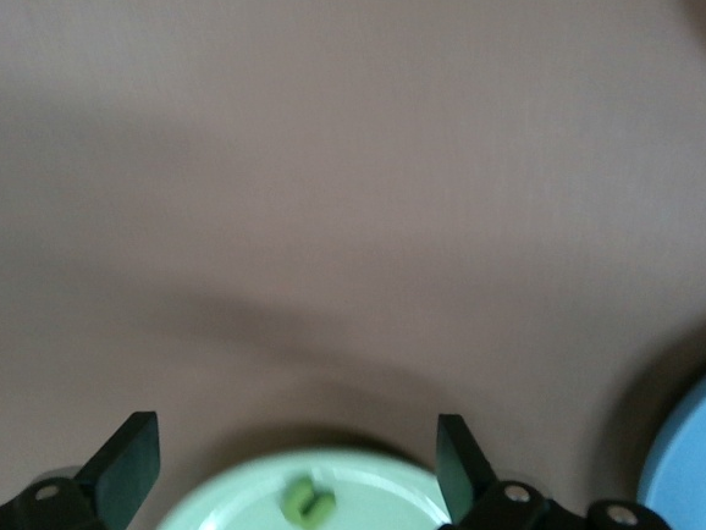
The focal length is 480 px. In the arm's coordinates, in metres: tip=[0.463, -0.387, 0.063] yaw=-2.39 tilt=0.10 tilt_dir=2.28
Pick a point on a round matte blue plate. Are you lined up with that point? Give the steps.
Round matte blue plate: at (678, 476)
Spot straight below the gripper: (307, 360)
Gap right in the picture ~ 0.178 m
Gap up in the picture ~ -0.057 m
Picture right, in the arm's axes = (cos(yaw), sin(yaw)) = (cos(-2.39), sin(-2.39)) = (-0.731, -0.683)
Picture up, in the arm's axes = (-sin(yaw), cos(yaw)) = (0.683, -0.731)
Move = gap right * picture right + gap up * picture up = 0.178 * (-0.731, -0.683) + (-0.057) * (0.683, -0.731) = (-0.169, -0.080) m
New position = tip + move = (0.463, -0.387) + (-0.169, -0.080) = (0.294, -0.467) m
Distance to move = sqrt((-0.169)**2 + (-0.080)**2) = 0.187 m
Lined up (within 0.02 m)? 0.187 >= 0.02, so no
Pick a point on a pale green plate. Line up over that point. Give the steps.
Pale green plate: at (390, 501)
Spot straight below the gripper: (307, 360)
Gap right in the picture ~ 0.042 m
Gap up in the picture ~ -0.077 m
Picture right, in the arm's axes = (cos(yaw), sin(yaw)) = (cos(-2.39), sin(-2.39)) = (-0.731, -0.683)
Picture up, in the arm's axes = (-sin(yaw), cos(yaw)) = (0.683, -0.731)
Move = gap right * picture right + gap up * picture up = 0.042 * (-0.731, -0.683) + (-0.077) * (0.683, -0.731) = (-0.083, 0.028) m
New position = tip + move = (0.463, -0.387) + (-0.083, 0.028) = (0.380, -0.359) m
Distance to move = sqrt((-0.083)**2 + 0.028**2) = 0.088 m
Lined up to begin with (within 0.02 m)? 0.088 >= 0.02, so no
